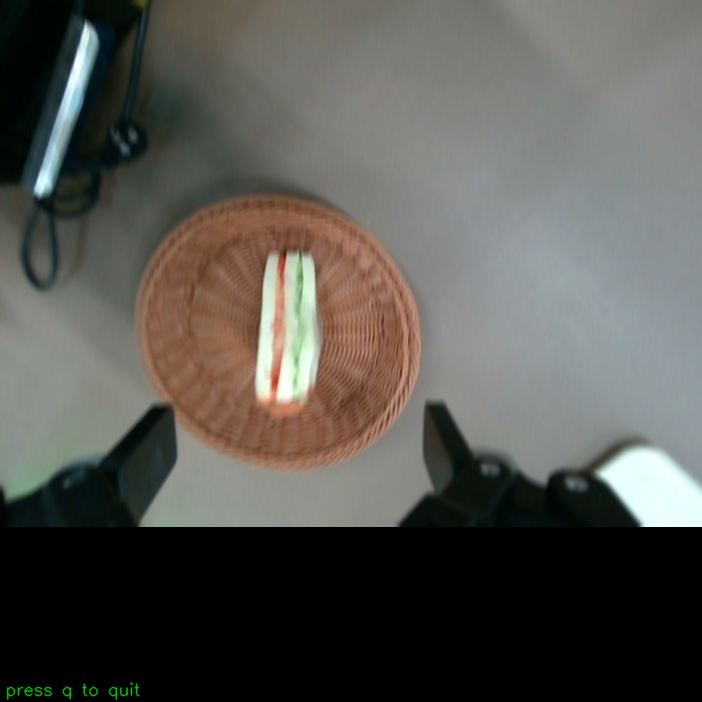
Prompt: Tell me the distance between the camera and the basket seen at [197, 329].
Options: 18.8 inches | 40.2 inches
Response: 18.8 inches

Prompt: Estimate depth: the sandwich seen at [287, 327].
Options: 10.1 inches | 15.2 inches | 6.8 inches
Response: 15.2 inches

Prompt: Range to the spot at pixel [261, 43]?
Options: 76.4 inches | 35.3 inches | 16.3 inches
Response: 16.3 inches

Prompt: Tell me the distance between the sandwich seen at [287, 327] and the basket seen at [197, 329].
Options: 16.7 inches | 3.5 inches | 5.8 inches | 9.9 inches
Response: 5.8 inches

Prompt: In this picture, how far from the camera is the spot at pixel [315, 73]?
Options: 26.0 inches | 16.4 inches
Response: 16.4 inches

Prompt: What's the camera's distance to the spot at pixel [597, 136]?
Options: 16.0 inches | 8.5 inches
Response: 16.0 inches

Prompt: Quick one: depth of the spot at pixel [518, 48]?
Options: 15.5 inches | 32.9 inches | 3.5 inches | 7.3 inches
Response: 15.5 inches

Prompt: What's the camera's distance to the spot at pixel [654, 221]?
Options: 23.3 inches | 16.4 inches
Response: 16.4 inches

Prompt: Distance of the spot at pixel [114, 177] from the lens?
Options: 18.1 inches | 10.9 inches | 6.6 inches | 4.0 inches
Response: 18.1 inches

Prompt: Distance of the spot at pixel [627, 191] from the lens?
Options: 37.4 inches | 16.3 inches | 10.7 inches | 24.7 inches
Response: 16.3 inches

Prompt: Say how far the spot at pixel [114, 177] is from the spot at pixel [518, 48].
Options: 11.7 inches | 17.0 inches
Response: 17.0 inches

